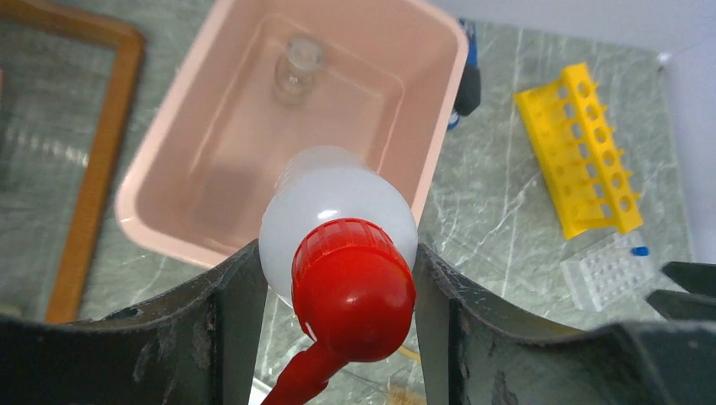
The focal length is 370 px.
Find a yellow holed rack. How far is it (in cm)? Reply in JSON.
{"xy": [577, 153], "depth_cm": 54.7}
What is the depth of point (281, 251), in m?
0.125
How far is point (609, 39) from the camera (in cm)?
63.1
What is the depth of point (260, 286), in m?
0.125
